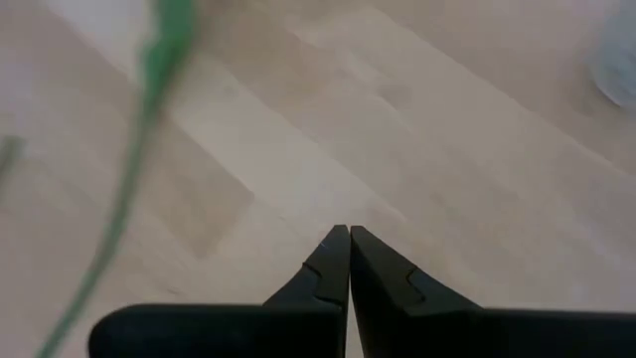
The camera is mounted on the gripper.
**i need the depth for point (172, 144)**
0.199 m

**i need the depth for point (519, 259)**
0.166 m

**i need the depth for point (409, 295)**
0.061 m

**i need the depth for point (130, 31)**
0.221 m

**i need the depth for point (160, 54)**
0.196 m

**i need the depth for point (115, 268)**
0.185 m

